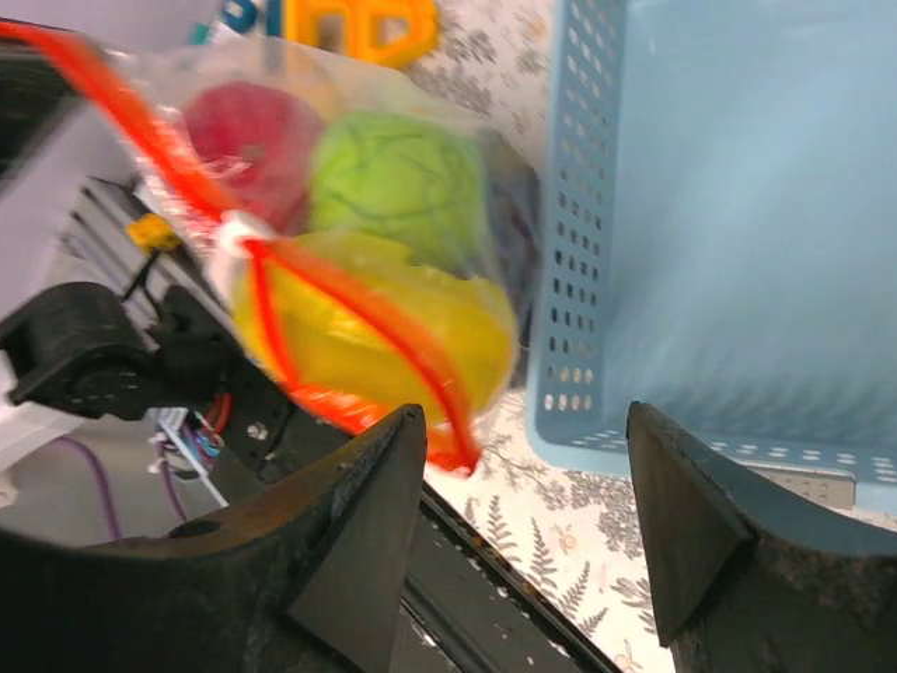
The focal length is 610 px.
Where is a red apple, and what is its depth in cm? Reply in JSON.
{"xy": [252, 126], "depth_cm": 22.1}
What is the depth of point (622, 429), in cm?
35.8
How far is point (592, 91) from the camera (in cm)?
34.3
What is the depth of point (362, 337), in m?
0.175
